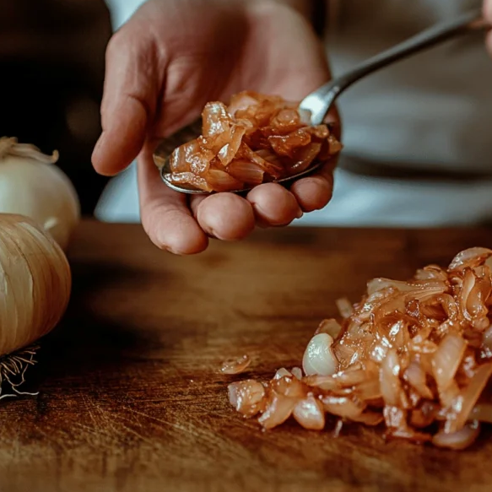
From the lens, the metal spoon is about 55.8cm away.
Pixel (375, 110) sits 69.2cm from the camera.
The depth of pixel (273, 289) is 58.5cm.
